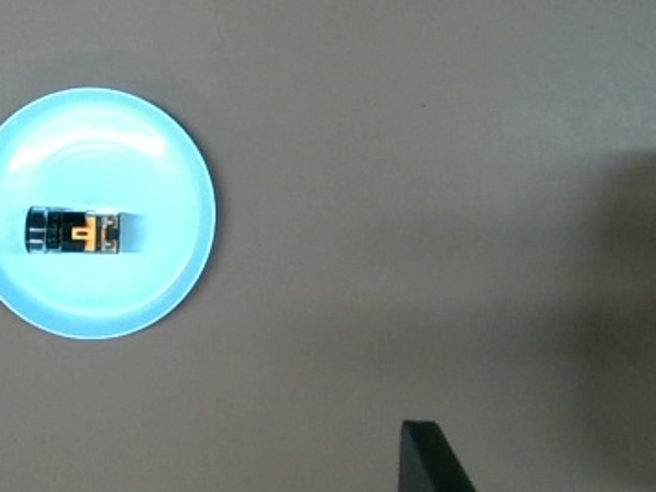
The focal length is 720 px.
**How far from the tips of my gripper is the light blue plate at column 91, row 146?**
Around 15.7 in

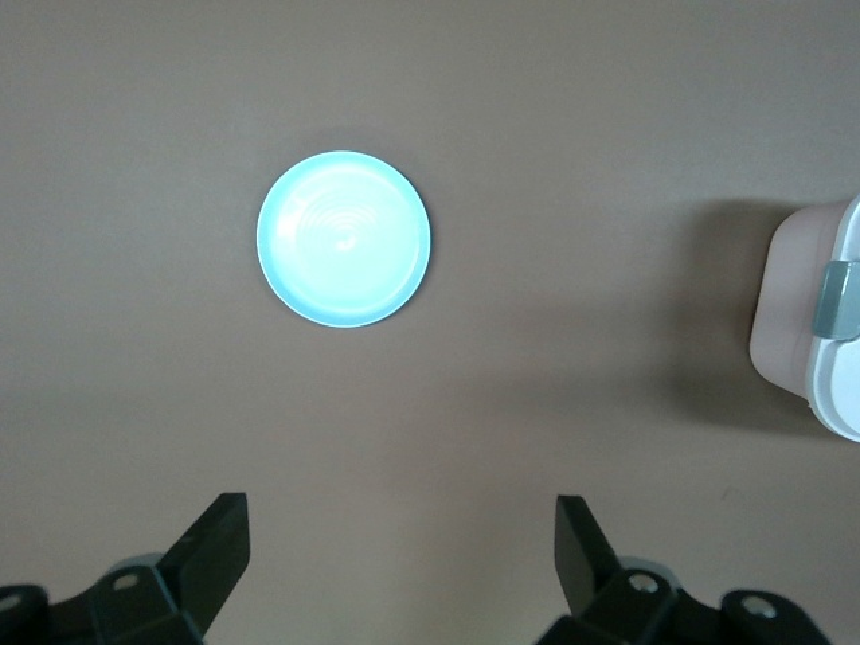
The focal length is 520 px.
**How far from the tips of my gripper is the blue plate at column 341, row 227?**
Around 17.6 in

